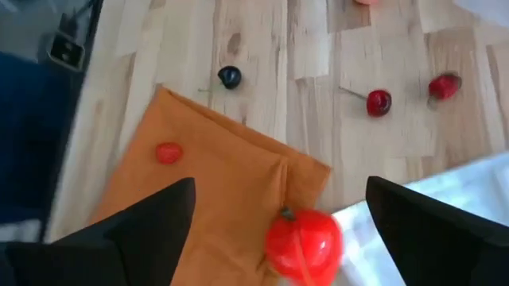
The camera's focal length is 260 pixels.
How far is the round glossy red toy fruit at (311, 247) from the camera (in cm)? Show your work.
Actual span ≈ 5.6 cm
Edge pixels: (266, 245), (342, 249)
Span in pixels = sqrt((342 - 266)^2 + (249 - 245)^2) = 76 px
Distance from the camera = focal length * actual span / span in pixels = 260 * 5.6 / 76 = 19.2 cm
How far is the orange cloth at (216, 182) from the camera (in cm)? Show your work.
Actual span ≈ 14.3 cm
Edge pixels: (182, 252), (245, 126)
Span in pixels = sqrt((245 - 182)^2 + (252 - 126)^2) = 141 px
Distance from the camera = focal length * actual span / span in pixels = 260 * 14.3 / 141 = 26.4 cm
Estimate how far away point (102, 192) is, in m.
0.321
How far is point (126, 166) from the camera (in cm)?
31.5
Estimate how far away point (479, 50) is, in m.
0.223
